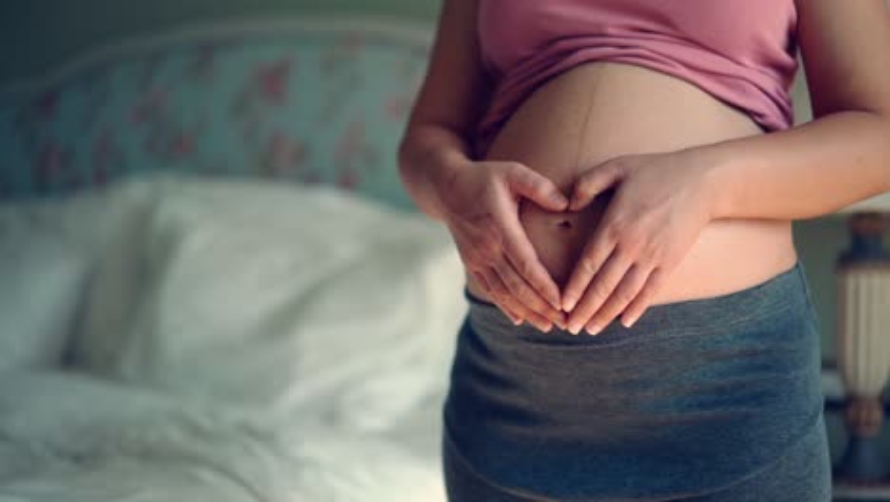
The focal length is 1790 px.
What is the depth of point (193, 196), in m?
2.669
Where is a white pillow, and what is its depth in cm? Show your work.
Pixel: (280, 301)
Opposite edges: (97, 289), (463, 312)
Span in the image = sqrt((463 - 97)^2 + (312 - 289)^2) = 367 px
Actual span: about 50.0 cm
Depth = focal length * actual span / span in the image = 1790 * 50.0 / 367 = 243.9 cm
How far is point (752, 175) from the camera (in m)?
1.366
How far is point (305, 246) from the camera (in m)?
2.523
